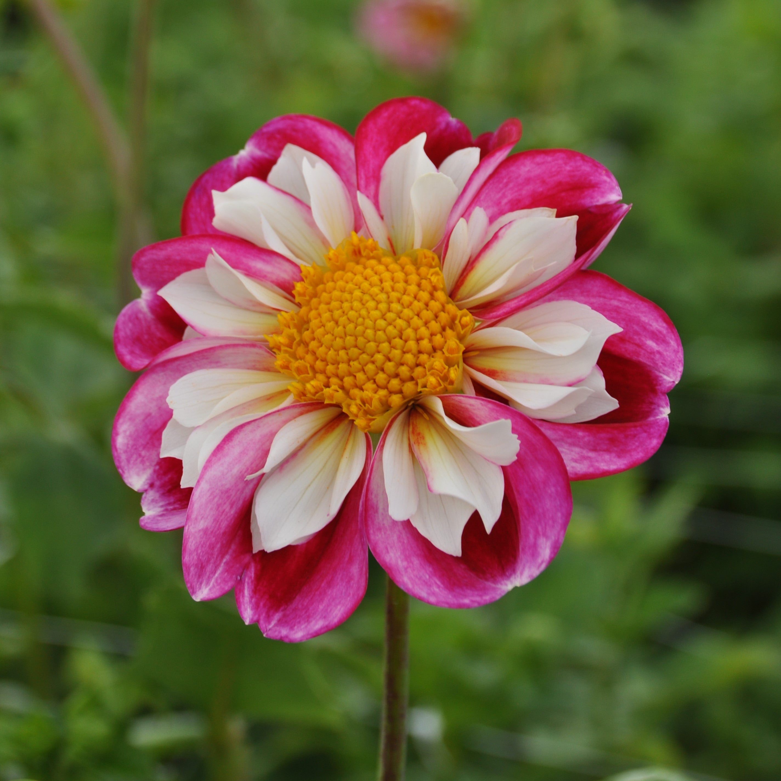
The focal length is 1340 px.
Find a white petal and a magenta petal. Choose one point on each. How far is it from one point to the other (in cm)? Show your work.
White petal: pixel (302, 488), depth ≈ 19.4 cm
Magenta petal: pixel (480, 549), depth ≈ 18.9 cm
Gap in the image plane ≈ 2.7 cm
Depth gap = 19.4 - 18.9 = 0.5 cm
Distance = sqrt(gap in the image plane^2 + depth gap^2) = sqrt(2.7^2 + 0.5^2) = 2.7 cm
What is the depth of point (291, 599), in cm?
18.9
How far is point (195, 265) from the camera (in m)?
0.208
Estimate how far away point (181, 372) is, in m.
0.205
